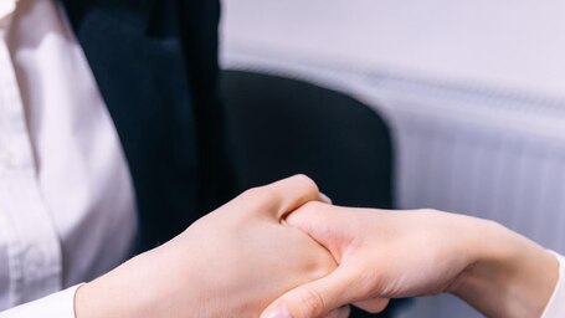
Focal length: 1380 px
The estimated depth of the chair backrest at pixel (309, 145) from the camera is 1.41 m.
